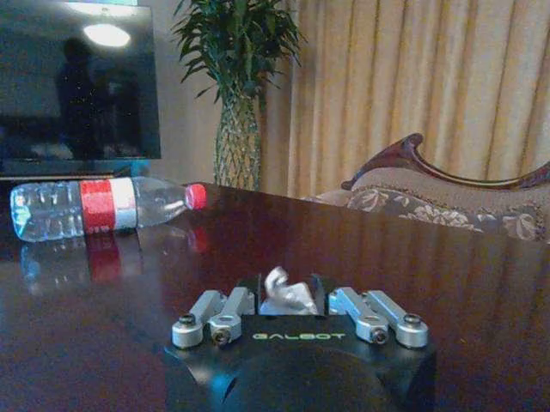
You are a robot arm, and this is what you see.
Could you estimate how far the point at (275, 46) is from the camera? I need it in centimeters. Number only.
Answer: 205.6
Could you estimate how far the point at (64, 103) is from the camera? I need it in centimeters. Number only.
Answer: 200.1
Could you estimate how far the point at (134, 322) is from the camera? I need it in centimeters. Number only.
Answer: 22.5
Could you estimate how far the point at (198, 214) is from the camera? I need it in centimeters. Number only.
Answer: 48.2
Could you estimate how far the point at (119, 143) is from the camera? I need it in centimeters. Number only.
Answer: 218.0
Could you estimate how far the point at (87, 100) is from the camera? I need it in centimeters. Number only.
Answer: 205.0
